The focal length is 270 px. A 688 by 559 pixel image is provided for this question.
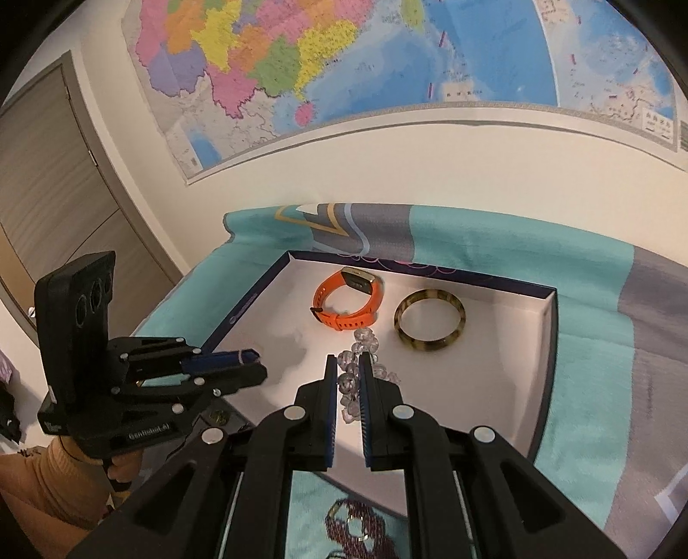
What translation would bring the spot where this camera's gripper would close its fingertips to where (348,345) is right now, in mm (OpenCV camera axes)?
(1, 6, 99)

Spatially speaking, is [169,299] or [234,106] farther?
[169,299]

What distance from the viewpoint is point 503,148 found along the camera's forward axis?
0.18 metres

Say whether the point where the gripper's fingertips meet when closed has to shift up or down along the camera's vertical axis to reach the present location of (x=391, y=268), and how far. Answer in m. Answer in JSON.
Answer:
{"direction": "up", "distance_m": 0.064}

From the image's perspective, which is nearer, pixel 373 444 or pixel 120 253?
pixel 373 444

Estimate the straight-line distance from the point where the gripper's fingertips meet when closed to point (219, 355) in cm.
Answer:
10.5

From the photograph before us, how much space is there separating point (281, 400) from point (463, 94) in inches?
12.32

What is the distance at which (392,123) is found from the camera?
224 mm

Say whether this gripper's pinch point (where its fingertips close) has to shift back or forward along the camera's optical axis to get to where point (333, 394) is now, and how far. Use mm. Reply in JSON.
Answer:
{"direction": "back", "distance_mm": 39}

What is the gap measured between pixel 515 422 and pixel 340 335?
0.546ft

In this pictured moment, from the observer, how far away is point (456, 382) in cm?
17.4

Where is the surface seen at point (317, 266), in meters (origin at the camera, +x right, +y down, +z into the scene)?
(-0.034, -0.037, 0.308)

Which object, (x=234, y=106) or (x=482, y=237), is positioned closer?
(x=482, y=237)

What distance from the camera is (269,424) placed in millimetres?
72

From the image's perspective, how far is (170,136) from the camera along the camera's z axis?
0.46 m

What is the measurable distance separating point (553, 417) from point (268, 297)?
302 mm

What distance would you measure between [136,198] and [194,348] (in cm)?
132.3

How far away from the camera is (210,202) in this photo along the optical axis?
58.2 centimetres

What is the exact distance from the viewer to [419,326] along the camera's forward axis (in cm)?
21.8

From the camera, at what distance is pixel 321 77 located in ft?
0.70

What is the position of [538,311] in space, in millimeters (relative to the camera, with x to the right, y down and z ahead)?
(163, 12, 180)

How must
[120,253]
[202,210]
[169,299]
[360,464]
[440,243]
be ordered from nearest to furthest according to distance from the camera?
[360,464] < [440,243] < [169,299] < [202,210] < [120,253]

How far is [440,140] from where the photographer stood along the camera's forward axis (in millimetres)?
211

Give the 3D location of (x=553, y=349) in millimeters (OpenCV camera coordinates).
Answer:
(140, 35, 135)

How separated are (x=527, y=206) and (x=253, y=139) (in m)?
0.39

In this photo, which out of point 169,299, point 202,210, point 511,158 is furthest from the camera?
point 202,210

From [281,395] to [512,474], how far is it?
7.77 inches
